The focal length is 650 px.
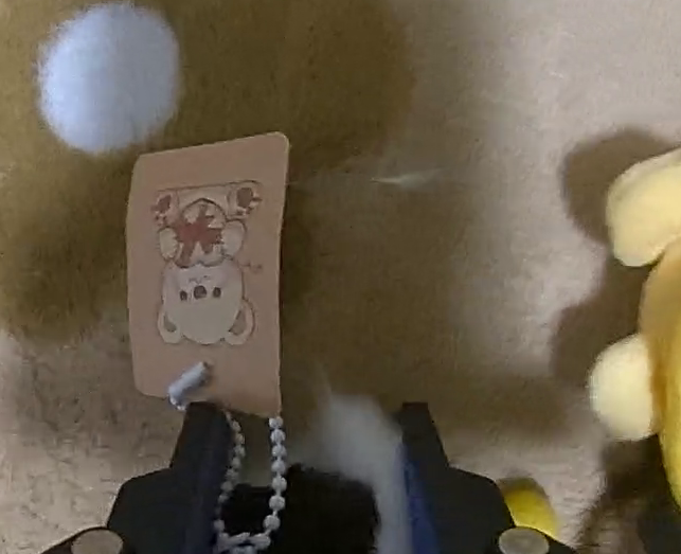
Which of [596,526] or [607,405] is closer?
[607,405]

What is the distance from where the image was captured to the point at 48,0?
0.13m

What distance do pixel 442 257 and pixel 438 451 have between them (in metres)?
0.04

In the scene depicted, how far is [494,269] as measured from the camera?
0.438 ft

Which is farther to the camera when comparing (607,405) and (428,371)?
(428,371)

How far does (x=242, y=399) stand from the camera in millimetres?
119

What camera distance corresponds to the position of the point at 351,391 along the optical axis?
13.4 centimetres

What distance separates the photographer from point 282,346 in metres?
0.13

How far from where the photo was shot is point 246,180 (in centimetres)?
11.7

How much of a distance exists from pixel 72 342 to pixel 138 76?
0.06 meters

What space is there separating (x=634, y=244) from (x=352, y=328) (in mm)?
59

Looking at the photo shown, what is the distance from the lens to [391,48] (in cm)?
13.1

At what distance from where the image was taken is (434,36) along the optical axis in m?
0.13

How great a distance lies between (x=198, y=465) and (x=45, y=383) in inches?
2.14

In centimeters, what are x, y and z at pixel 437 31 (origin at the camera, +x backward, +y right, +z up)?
(-13.1, 2.1, 5.2)

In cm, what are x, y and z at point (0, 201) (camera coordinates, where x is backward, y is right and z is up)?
(-13.0, -7.5, 1.6)

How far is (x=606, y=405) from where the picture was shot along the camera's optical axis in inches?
4.43

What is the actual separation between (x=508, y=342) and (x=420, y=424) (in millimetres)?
32

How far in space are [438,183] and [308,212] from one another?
0.03m

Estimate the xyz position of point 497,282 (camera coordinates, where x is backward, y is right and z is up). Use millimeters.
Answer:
(-134, 33, -1)

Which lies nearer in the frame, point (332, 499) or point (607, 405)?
point (607, 405)
